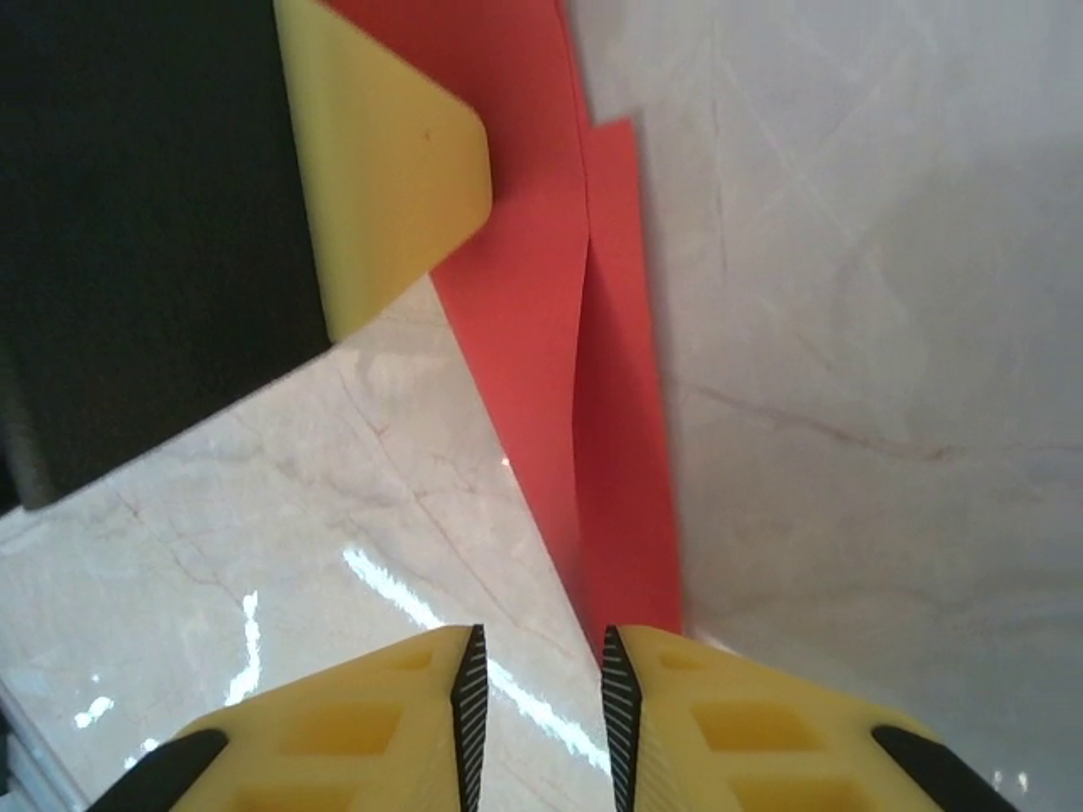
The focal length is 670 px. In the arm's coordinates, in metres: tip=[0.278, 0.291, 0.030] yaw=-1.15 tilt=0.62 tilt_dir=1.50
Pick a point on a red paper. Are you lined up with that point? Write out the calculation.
Red paper: pixel (544, 295)
Where the gripper would land if it went straight down: (603, 605)
Error right in the image ~ -0.010 m
Error up in the image ~ 0.049 m
Image right, in the arm's axes = (cos(yaw), sin(yaw)) = (cos(-1.15), sin(-1.15)) = (0.408, -0.913)
Image up, in the arm's axes = (-sin(yaw), cos(yaw)) = (0.913, 0.408)
Move = error right * image right + error up * image up = -0.010 * (0.408, -0.913) + 0.049 * (0.913, 0.408) = (0.041, 0.029) m
Target = tip + move = (0.278, 0.291) + (0.041, 0.029) = (0.319, 0.320) m
Length of the move = sqrt(0.041**2 + 0.029**2) = 0.050 m
Lined up (within 0.02 m)? 0.050 >= 0.02, so no
